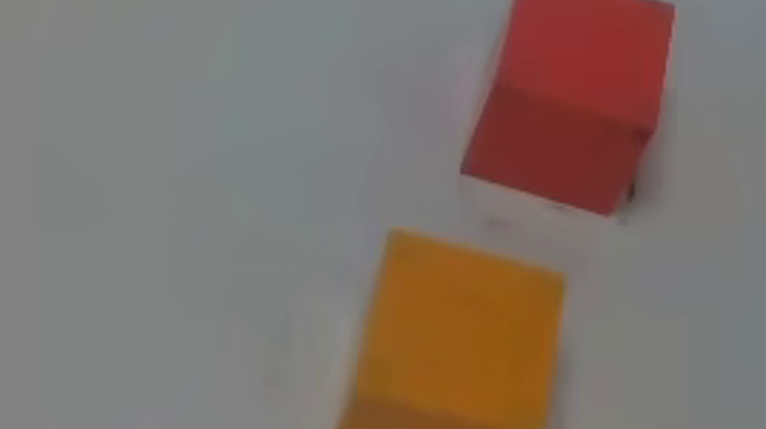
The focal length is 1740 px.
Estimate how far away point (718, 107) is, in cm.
46.7
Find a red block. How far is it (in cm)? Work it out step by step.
Pixel: (570, 121)
Endpoints: (495, 66), (659, 116)
Size in the image = sqrt((659 - 495)**2 + (116 - 66)**2) = 171 px
Actual size ~ 4.0 cm
Distance = focal length * actual size / size in the image = 1740 * 4.0 / 171 = 40.7 cm
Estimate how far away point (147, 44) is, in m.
0.428
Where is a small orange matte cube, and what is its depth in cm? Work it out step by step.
Pixel: (461, 338)
Endpoints: (360, 347), (550, 400)
Size in the image = sqrt((550 - 360)**2 + (400 - 347)**2) = 197 px
Actual size ~ 4.0 cm
Distance = focal length * actual size / size in the image = 1740 * 4.0 / 197 = 35.3 cm
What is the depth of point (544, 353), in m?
0.360
